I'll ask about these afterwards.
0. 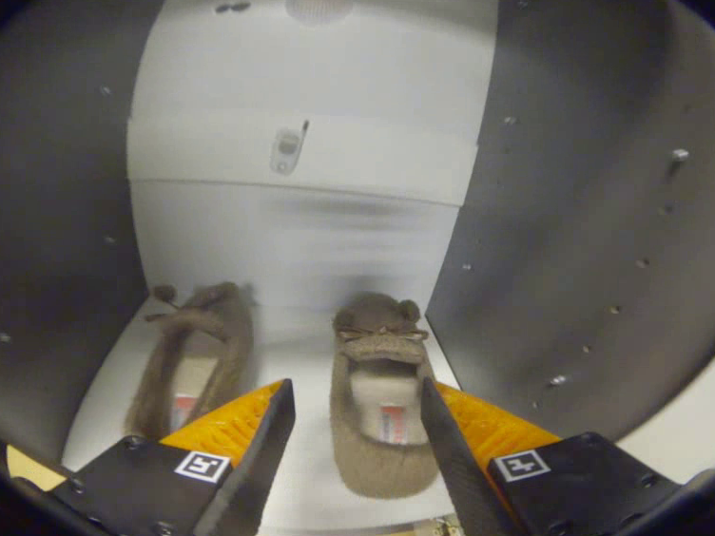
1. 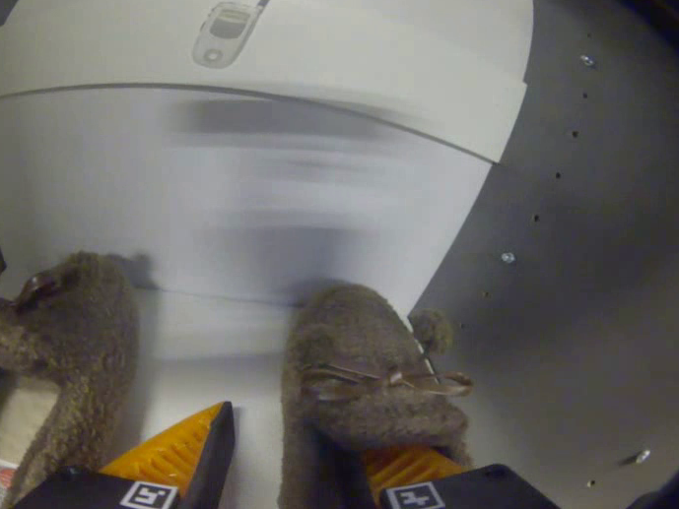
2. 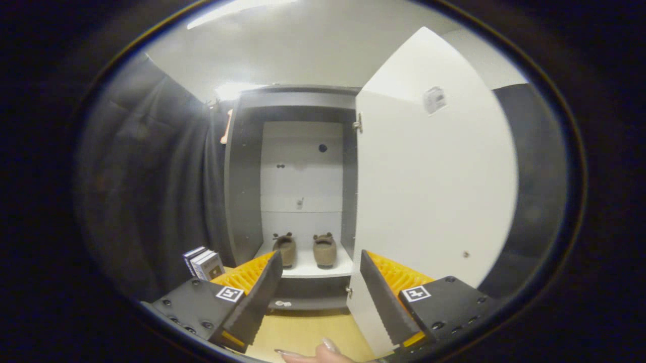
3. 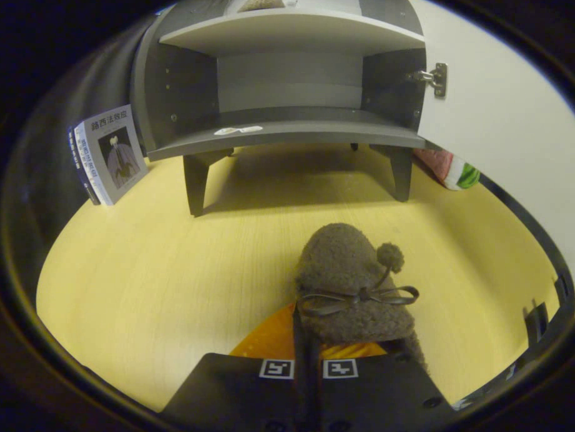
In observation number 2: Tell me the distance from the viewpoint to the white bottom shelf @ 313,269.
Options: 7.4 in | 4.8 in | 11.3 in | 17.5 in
17.5 in
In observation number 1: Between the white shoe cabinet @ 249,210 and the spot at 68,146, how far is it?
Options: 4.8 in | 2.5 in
4.8 in
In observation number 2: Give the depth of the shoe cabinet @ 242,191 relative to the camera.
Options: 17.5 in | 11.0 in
17.5 in
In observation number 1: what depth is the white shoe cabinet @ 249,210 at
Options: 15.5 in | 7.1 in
7.1 in
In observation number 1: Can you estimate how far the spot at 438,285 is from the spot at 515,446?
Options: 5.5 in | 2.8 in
5.5 in
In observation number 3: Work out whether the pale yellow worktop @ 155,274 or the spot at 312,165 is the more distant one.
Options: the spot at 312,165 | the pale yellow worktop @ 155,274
the spot at 312,165
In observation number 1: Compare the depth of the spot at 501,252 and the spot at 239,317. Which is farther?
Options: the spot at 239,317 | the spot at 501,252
the spot at 239,317
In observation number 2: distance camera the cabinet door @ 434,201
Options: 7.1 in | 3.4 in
7.1 in
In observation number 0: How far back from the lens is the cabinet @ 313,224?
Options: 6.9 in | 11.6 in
11.6 in
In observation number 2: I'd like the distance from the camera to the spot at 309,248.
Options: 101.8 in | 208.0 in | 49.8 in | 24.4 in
24.4 in
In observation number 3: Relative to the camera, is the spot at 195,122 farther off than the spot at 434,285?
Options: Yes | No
Yes
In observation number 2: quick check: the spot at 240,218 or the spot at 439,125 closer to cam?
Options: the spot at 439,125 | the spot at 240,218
the spot at 439,125
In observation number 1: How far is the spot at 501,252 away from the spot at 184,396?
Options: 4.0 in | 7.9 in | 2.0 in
7.9 in
